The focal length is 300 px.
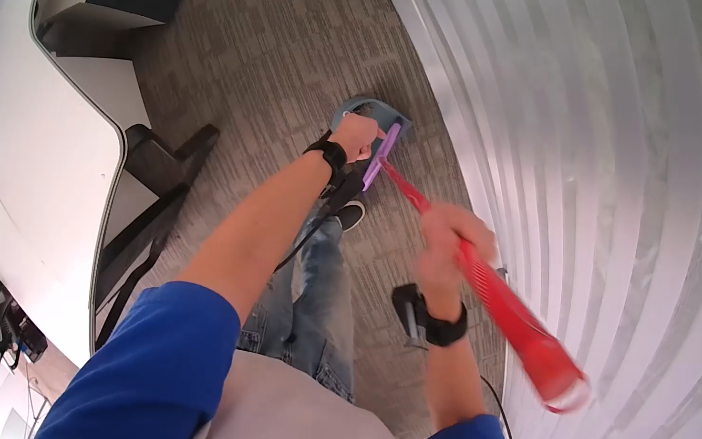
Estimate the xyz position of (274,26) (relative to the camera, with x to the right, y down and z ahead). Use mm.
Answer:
(-311, -755, 944)

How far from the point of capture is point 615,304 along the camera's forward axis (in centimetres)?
44.6

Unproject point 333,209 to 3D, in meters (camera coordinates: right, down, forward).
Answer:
(-0.023, -0.012, 0.377)

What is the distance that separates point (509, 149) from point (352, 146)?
0.671m

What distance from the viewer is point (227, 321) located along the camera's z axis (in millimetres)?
172

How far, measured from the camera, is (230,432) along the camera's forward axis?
0.143 metres

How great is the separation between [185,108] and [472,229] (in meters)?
1.229

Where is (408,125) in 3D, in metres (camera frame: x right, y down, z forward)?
(0.219, -0.366, 1.087)

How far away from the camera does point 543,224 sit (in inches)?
28.99

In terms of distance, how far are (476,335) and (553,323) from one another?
75.5 centimetres

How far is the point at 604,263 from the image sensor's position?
475mm

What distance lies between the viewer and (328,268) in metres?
0.830

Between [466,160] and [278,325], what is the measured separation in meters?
0.954

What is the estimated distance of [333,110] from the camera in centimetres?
106.6

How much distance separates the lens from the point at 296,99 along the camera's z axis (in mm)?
1056

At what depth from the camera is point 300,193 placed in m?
0.298
